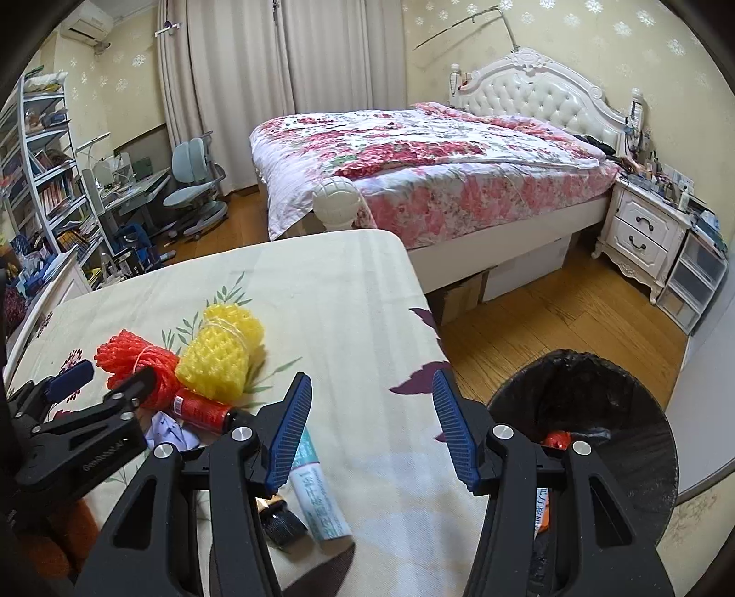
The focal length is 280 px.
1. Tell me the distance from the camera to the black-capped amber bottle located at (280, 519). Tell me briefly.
I'd estimate 10.4 cm.
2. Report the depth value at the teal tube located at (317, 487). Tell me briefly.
It's about 12.3 cm away.
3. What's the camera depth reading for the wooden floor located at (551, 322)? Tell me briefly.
Roughly 101.6 cm.
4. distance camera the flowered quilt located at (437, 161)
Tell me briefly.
Close to 62.5 cm.
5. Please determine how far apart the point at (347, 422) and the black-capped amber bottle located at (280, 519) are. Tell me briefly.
Straight line: 7.4 cm.
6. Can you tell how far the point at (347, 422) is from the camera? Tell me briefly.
Its depth is about 16.3 cm.
